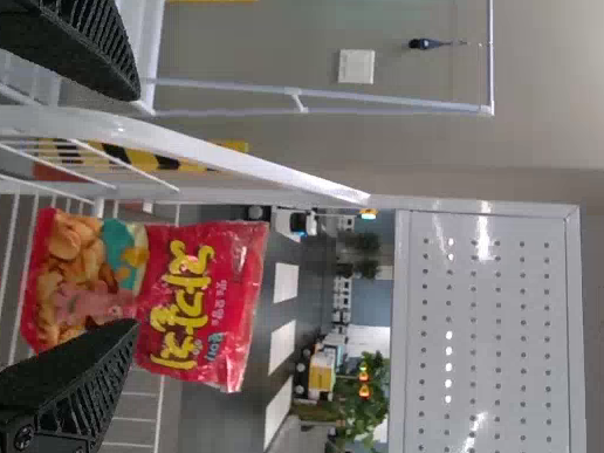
**Please tell me whether the surface at (302, 198) or the surface at (491, 108) is farther from the camera.**
surface at (491, 108)

**Please tell me whether the surface at (275, 49) or the surface at (447, 416) is farther from the camera.**
surface at (275, 49)

**Please tell me whether the surface at (148, 101) or the surface at (351, 197) is farther from the camera.**
surface at (148, 101)

**Q: distance between the surface at (148, 101) and the surface at (351, 197) in m? Just the number.**
1.29

**Distance between the surface at (275, 49) and the surface at (447, 416) please
I need it in m. Just the number.**
1.45

**camera to the surface at (238, 136) distance pls
I need it in m. Just the number.**
1.61

**How much is the distance from the surface at (302, 198) to the surface at (238, 136) in m? Just the number.**
1.16

